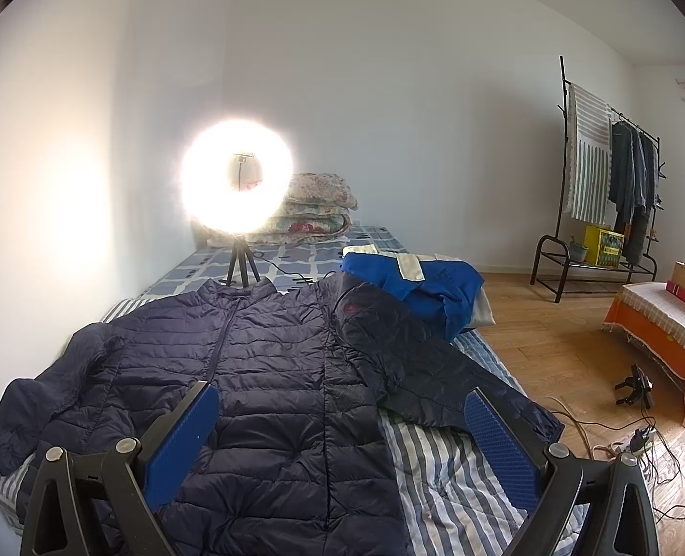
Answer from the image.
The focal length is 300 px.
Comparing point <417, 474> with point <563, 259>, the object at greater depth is point <563, 259>.
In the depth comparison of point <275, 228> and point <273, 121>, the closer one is point <275, 228>.
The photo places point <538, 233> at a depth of 1.80 m.
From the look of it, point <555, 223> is 1.76 m from the camera.
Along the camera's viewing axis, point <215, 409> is 0.10 m out.
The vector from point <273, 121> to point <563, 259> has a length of 1.94 m.
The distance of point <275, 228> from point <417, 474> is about 1.14 m.
